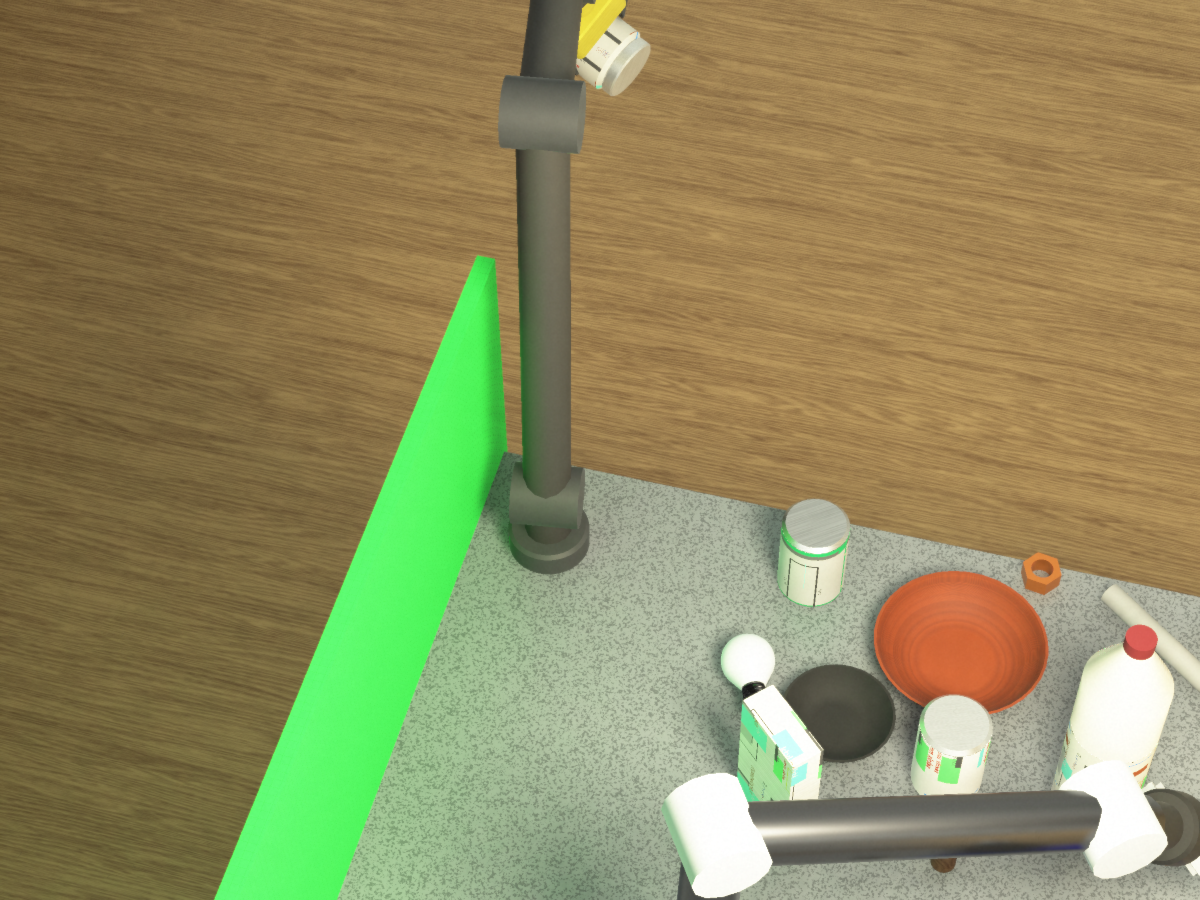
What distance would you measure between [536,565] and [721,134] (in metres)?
1.850

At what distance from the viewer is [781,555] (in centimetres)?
264.6

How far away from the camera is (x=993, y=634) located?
265.0cm

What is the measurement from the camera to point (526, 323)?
2.466 meters

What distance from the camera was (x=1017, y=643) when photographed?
2.633m

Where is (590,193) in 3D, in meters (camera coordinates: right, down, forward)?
(-0.017, -0.455, 4.298)

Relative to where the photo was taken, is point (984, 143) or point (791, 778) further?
point (984, 143)

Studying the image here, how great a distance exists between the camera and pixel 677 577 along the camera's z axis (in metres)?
2.708

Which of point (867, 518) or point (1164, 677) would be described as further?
point (867, 518)

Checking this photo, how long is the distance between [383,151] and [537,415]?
6.282 feet

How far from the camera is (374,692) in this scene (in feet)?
8.020

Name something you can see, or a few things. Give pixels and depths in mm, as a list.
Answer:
- can [951, 746]: 2443 mm

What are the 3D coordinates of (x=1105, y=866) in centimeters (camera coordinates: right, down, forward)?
(45.1, 37.1, 216.1)

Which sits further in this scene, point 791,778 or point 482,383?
point 482,383

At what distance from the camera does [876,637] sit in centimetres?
260.8

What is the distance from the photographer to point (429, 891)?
2.472m

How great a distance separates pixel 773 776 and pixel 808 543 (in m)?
0.294

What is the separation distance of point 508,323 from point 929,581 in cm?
158.4
